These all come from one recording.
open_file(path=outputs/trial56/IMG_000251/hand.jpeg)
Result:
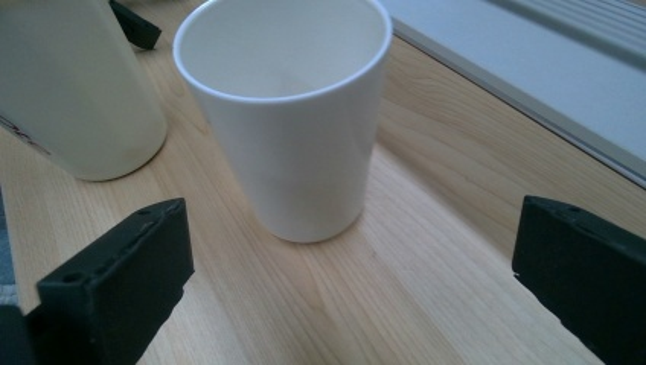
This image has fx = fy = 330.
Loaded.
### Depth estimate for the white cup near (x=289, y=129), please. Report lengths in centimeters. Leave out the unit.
10.2

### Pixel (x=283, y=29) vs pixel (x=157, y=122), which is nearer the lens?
pixel (x=283, y=29)

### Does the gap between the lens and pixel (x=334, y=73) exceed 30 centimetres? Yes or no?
No.

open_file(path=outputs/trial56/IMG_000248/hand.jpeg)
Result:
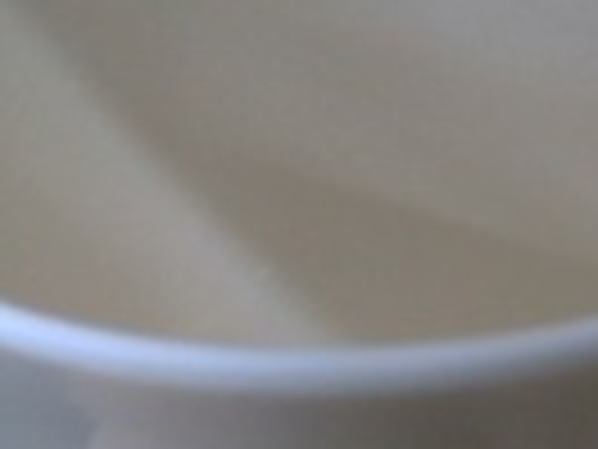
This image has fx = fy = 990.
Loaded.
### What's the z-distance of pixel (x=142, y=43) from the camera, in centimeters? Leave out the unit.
9.7

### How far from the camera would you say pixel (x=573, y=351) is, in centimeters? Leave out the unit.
4.0

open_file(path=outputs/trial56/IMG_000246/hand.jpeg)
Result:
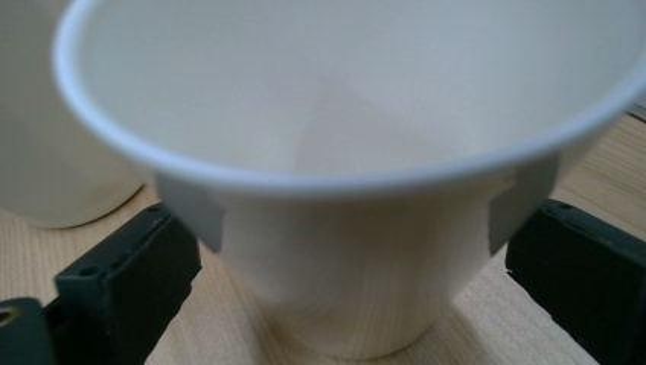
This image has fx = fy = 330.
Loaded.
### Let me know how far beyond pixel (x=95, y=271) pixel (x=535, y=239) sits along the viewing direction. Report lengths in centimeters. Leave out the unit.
2.1

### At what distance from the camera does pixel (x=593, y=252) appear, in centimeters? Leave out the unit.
6.5

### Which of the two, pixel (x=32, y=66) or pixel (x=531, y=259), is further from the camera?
pixel (x=32, y=66)

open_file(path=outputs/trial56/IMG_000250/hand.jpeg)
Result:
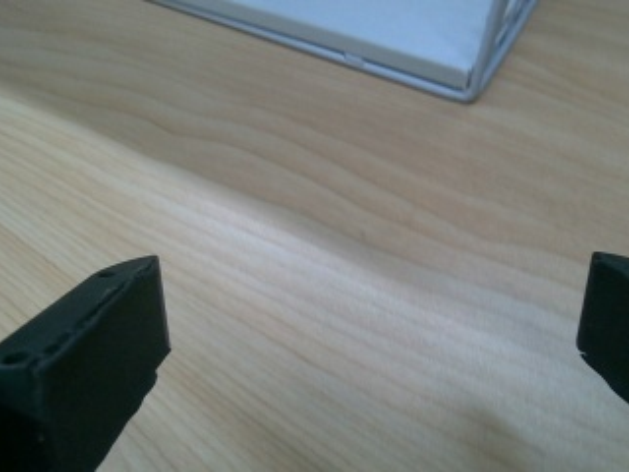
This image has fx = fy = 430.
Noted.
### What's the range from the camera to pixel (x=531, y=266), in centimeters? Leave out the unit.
14.1

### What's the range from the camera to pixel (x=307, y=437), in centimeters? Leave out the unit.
11.7

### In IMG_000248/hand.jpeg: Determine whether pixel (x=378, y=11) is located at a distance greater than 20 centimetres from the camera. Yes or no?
No.

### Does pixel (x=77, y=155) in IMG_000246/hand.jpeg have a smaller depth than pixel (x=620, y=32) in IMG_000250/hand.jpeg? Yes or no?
Yes.

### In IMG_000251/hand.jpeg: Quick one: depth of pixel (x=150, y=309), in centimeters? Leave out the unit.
6.7

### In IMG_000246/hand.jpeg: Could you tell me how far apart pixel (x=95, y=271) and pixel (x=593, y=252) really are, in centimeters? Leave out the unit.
9.3

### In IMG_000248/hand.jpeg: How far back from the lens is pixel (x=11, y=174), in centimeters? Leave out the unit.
8.6

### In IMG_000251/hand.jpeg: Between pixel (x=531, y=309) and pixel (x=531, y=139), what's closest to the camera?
pixel (x=531, y=309)

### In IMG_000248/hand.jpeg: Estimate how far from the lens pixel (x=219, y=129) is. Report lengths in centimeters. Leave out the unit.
10.5

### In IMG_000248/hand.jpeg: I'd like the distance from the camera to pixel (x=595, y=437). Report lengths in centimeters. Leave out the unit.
4.3

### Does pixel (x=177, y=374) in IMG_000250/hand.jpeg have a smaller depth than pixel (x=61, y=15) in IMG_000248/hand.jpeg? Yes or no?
No.

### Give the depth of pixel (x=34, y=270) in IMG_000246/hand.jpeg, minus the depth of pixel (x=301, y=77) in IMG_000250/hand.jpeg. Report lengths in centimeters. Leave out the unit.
-6.8

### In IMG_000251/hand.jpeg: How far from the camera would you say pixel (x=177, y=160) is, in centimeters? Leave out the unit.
21.2

